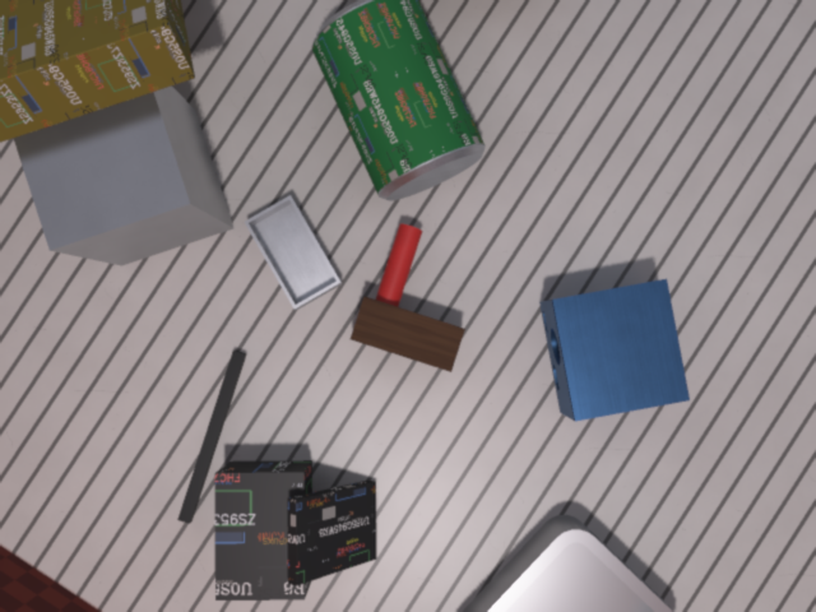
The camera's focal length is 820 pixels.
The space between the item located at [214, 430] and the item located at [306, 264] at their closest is 4.5cm.
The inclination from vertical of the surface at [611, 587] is 90°.
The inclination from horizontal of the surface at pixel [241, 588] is 0°.
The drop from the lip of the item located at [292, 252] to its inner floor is 1.6cm.
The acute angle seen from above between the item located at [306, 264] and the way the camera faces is 28°.
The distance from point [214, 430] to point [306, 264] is 12.6cm.
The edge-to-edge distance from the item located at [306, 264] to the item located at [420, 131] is 5.1cm.
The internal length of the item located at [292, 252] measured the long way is 6.2cm.
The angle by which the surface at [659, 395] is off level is 0°.
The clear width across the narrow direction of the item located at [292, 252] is 3.1cm.
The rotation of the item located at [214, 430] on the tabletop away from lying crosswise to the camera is 72°.
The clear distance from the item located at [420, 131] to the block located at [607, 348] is 10.0cm.
